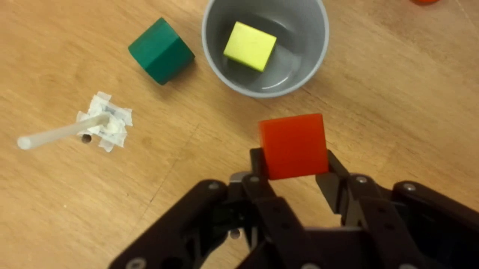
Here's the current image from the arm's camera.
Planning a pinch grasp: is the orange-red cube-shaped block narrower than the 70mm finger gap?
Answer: Yes
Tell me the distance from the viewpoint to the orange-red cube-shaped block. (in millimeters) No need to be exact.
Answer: 143mm
